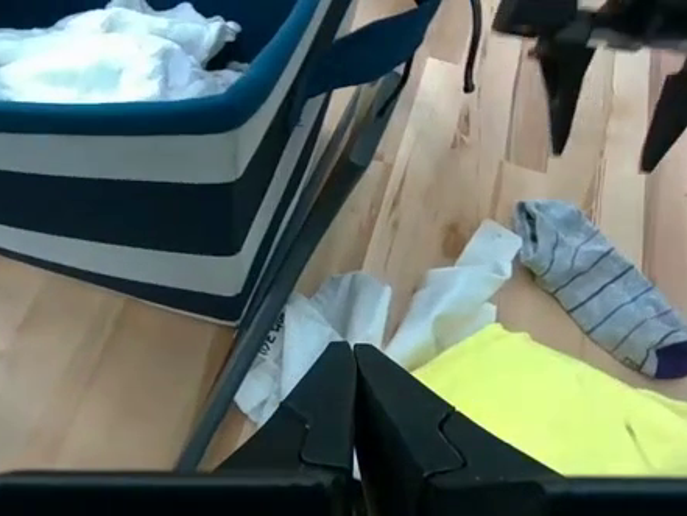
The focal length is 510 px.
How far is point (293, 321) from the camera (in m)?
0.34
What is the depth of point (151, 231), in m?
0.22
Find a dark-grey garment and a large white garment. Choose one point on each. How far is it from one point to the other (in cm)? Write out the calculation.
Dark-grey garment: at (603, 290), depth: about 40.1 cm
Large white garment: at (122, 53), depth: about 32.3 cm
Difference across the image: about 38.9 cm
Depth difference = 40.1 - 32.3 = 7.8 cm
Total distance = sqrt(difference across the image^2 + depth difference^2) = sqrt(38.9^2 + 7.8^2) = 39.7 cm
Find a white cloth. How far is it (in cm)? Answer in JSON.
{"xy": [345, 314], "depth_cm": 35.5}
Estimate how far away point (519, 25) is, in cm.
32.6
